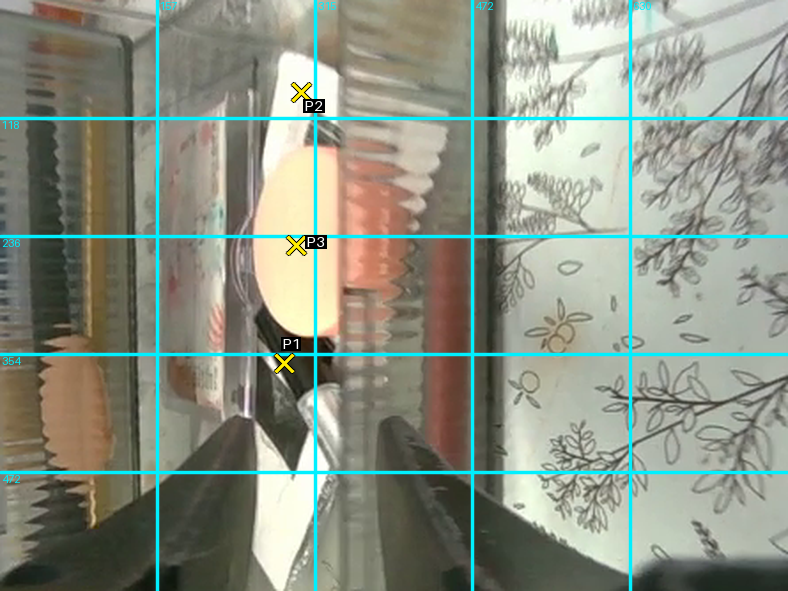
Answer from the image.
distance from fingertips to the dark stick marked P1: 10 centimetres
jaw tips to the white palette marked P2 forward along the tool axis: 14 centimetres
